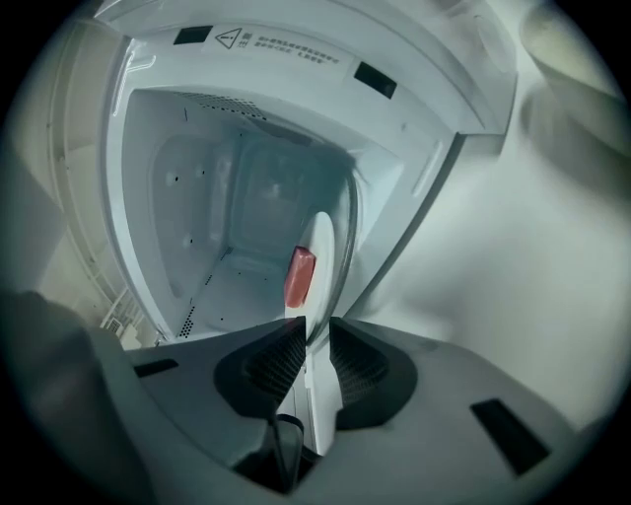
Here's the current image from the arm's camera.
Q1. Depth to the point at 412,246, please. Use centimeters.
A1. 11.2 centimeters

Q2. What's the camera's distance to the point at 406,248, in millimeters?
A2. 117 millimeters

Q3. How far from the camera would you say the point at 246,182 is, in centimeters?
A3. 28.1 centimeters

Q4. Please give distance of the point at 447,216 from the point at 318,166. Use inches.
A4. 10.1 inches

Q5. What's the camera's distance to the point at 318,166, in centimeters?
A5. 28.0 centimeters

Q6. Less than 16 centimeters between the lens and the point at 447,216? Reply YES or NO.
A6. YES

